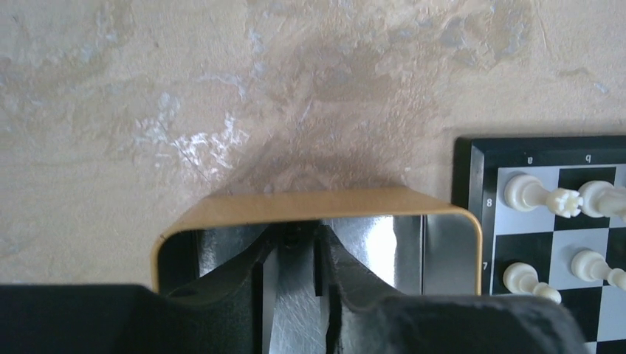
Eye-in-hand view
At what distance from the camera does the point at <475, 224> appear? 4.4 in.
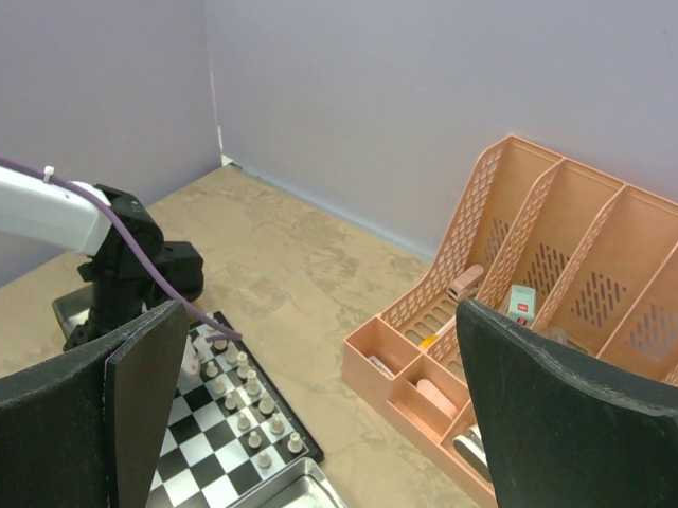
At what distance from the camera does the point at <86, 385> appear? 3.4 in.
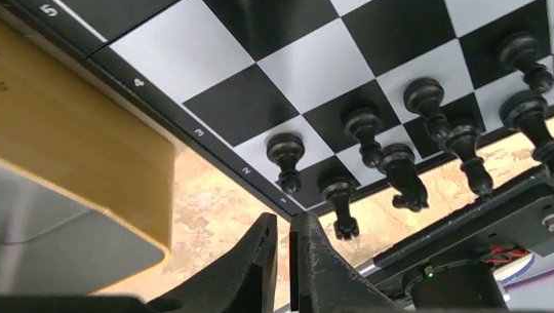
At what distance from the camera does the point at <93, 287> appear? 7.3 in.
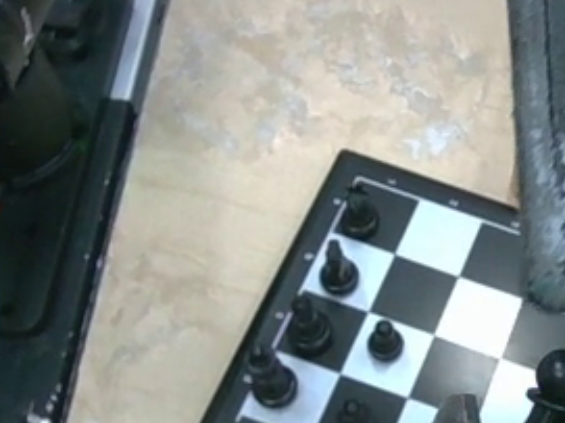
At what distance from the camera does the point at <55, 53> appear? 20.0 in.
